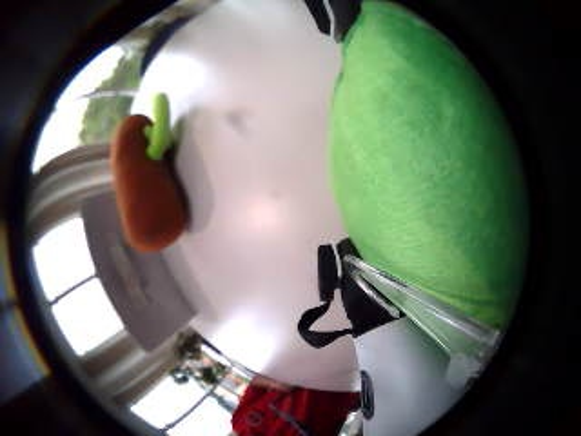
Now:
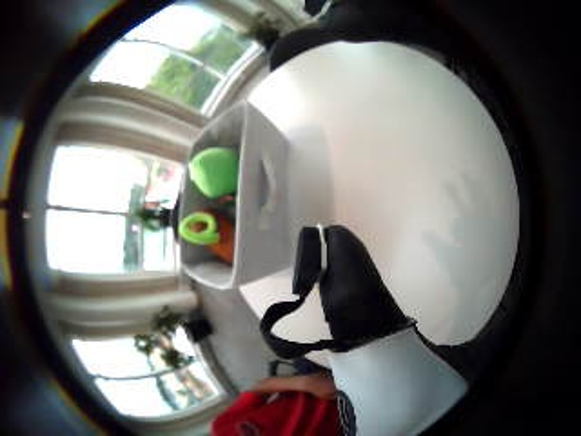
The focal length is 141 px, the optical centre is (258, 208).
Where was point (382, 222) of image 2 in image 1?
[230, 284]
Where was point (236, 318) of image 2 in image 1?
hidden
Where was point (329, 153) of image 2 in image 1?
hidden
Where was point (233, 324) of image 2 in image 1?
hidden
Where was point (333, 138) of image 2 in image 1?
hidden
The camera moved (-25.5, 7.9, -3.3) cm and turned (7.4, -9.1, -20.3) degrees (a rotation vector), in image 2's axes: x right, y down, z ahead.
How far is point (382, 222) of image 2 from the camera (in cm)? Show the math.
Match in image 1: (230, 284)
Lens distortion: too large to triangulate
Depth by eye ~ 18.8 cm
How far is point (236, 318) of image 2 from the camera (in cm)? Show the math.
Match in image 1: hidden, so can't triangulate
Depth by eye ~ 142.6 cm
